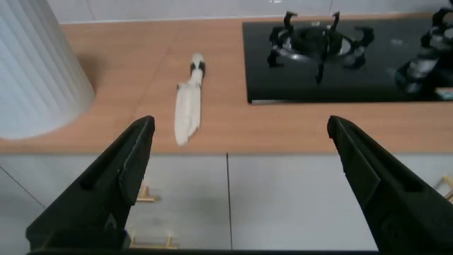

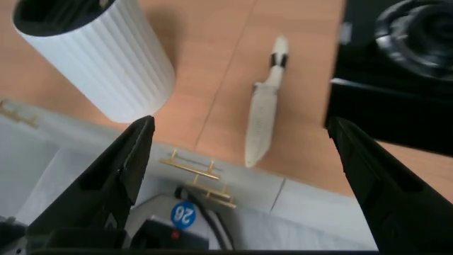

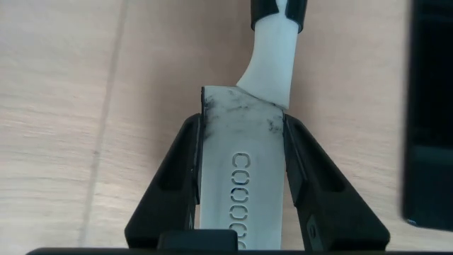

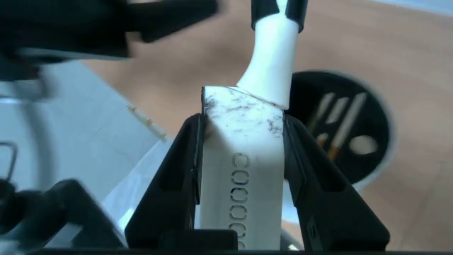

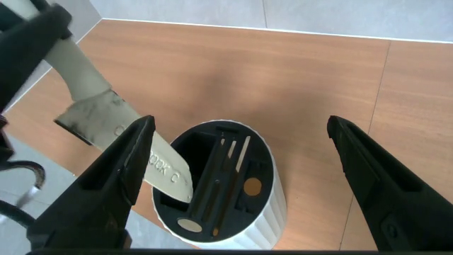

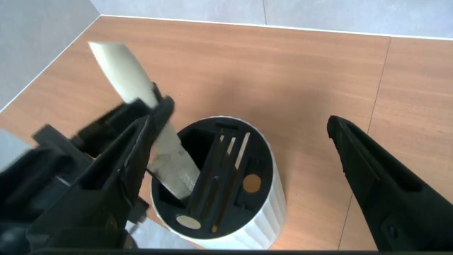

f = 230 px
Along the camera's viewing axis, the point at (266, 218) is 25.3 centimetres out.
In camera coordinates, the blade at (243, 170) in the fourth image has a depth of 12.4 centimetres.
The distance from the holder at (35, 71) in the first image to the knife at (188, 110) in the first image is 21.3 centimetres.
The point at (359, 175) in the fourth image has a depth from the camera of 20.6 centimetres.
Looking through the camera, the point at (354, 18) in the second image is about 44.8 centimetres away.
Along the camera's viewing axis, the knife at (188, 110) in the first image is 33.8 centimetres out.
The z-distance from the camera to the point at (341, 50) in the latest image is 55.9 centimetres.
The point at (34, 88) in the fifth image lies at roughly 93.7 centimetres from the camera.
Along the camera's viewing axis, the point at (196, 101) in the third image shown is 15.7 centimetres out.
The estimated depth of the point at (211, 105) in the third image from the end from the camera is 13.1 centimetres.
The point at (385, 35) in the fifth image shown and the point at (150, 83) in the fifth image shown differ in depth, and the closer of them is the point at (385, 35) in the fifth image shown.
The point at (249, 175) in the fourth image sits 12.4 centimetres from the camera.
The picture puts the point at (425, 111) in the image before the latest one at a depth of 43.3 centimetres.
